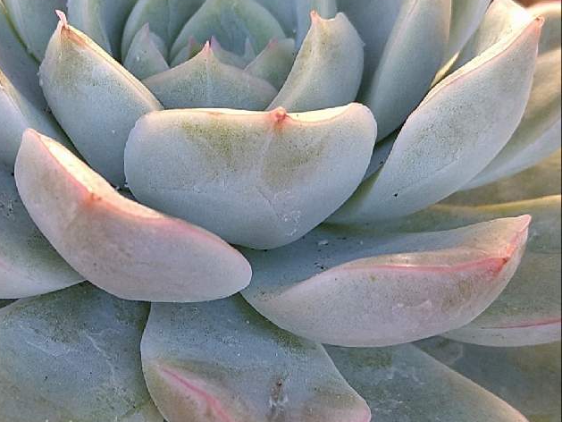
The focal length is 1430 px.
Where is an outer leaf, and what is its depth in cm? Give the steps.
Location: (386, 280)
Edge pixels: (247, 299), (517, 264)
Apparent size = √((517 − 247)² + (299 − 264)²) = 272 px
Physical size ≈ 3.6 cm
Distance from the camera = focal length × physical size / apparent size = 1430 × 3.6 / 272 = 18.9 cm
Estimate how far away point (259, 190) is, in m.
0.193
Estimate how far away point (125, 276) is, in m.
0.187
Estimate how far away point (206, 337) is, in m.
0.200
